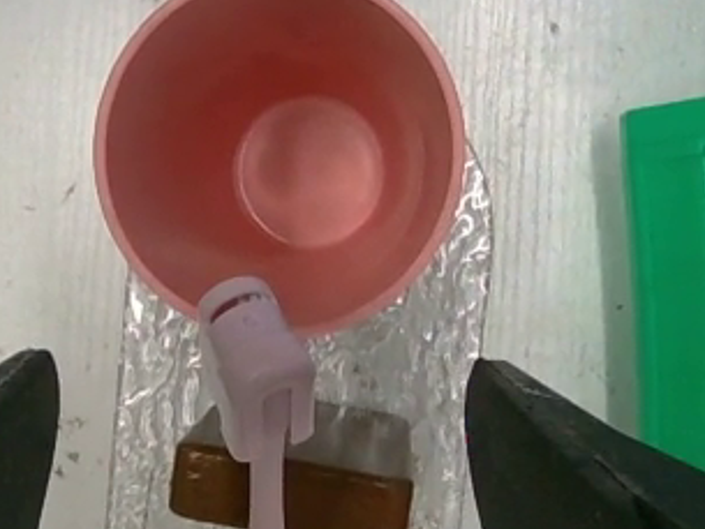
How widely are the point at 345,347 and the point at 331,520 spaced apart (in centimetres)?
8.7

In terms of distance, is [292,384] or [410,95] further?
[410,95]

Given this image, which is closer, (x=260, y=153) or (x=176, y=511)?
(x=176, y=511)

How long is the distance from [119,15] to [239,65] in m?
0.08

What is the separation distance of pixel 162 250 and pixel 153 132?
0.098 ft

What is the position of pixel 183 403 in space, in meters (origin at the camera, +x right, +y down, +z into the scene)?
(-0.057, 0.047, 0.302)

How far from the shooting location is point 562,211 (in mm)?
297

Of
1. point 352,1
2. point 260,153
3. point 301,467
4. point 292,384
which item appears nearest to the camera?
point 292,384

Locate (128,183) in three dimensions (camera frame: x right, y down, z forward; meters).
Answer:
(-0.050, -0.018, 0.200)

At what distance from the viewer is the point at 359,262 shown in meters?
0.24

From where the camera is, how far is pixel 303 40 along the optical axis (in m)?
0.23

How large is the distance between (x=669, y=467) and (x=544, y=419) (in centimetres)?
1.8

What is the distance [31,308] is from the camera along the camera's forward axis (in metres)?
0.30

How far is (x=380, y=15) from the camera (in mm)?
190

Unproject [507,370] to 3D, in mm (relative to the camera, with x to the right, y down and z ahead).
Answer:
(23, 16, 139)

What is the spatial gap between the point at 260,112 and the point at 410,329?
0.279 feet

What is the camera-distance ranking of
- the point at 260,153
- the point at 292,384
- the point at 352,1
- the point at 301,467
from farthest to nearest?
the point at 260,153 → the point at 301,467 → the point at 352,1 → the point at 292,384

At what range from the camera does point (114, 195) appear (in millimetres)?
192

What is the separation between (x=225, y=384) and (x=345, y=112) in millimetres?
161

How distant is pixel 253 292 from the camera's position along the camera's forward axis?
0.15 meters

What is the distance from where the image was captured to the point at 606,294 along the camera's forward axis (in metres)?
0.30

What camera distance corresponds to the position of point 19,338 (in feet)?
1.00
